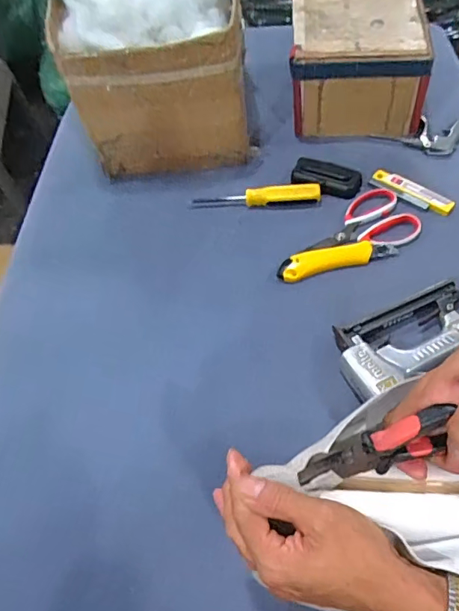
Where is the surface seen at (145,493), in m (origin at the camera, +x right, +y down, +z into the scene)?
(-0.090, 0.210, 0.515)

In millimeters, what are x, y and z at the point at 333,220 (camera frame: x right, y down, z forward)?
(163, -123, 737)

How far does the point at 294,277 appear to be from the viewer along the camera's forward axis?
0.67 m

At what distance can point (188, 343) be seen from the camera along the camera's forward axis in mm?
658

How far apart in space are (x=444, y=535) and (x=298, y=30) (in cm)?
82.3

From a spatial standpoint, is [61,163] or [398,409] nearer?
[398,409]

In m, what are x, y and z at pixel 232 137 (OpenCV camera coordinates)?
(0.012, -0.257, 0.808)

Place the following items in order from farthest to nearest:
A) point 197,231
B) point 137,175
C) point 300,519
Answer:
point 137,175
point 197,231
point 300,519

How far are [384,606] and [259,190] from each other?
2.020 feet

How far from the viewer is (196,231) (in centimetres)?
76.8

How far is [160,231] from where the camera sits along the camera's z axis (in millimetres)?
788

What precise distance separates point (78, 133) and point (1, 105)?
3.754 ft

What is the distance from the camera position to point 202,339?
25.90 inches

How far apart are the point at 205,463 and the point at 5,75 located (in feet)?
5.61

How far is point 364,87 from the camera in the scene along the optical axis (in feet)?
2.57

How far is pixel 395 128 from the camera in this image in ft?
2.80

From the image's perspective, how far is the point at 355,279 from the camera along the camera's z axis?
2.186ft

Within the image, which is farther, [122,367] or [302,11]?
[302,11]

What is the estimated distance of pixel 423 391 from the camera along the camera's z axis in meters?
0.28

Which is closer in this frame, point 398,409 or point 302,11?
point 398,409

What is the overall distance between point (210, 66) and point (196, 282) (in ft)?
0.94

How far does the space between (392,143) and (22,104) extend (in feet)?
6.11

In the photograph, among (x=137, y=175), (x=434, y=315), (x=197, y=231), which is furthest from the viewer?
(x=137, y=175)
